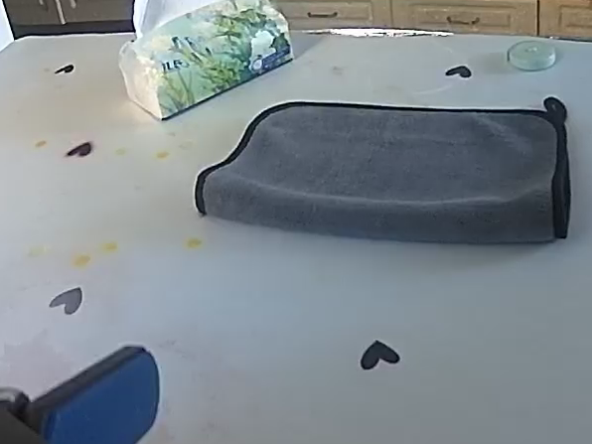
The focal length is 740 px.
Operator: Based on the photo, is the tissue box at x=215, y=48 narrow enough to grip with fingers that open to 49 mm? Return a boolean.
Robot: False
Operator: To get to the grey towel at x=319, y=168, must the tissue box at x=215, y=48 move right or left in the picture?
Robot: Right.
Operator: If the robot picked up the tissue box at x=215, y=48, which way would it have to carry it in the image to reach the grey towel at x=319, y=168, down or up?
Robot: Down.
